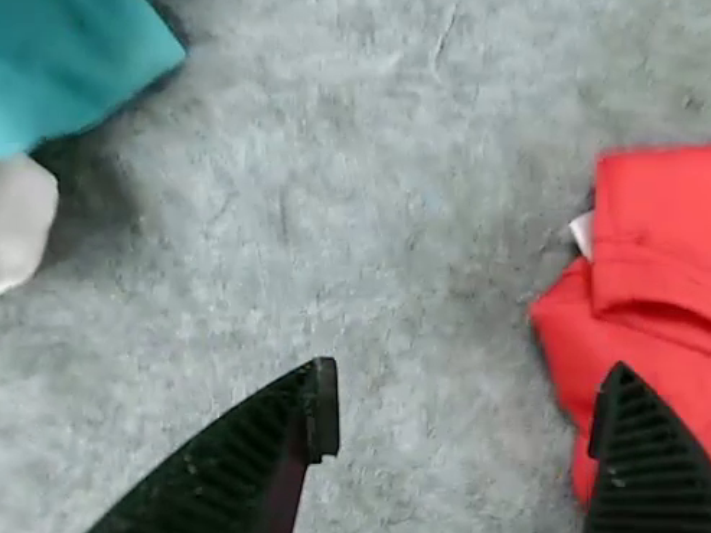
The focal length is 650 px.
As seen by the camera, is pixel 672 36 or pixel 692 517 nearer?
pixel 692 517

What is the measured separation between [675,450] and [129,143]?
0.154 m

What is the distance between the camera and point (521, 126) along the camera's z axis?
0.193m

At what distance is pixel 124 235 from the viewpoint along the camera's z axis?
185mm

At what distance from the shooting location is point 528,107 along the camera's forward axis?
193 mm

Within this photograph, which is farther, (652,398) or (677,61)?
(677,61)

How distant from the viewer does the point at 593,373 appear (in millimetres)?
182

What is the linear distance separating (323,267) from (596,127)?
9.1 centimetres

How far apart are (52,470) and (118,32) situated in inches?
4.81

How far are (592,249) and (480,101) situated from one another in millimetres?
54

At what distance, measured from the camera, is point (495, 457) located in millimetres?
198

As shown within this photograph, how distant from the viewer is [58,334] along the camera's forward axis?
0.185m

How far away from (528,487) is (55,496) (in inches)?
5.44

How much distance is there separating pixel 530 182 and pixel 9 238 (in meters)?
0.141

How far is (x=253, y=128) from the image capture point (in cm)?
18.7

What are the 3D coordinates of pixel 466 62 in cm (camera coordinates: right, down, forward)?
(3.2, -5.9, 19.1)

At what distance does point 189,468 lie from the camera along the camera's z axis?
0.322 feet

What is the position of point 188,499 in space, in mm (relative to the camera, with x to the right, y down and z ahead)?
(-23, 33, 92)

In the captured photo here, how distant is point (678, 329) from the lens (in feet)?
0.592

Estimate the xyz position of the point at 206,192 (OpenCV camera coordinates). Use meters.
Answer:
(-0.042, -0.021, 0.186)

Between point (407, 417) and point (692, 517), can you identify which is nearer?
point (692, 517)
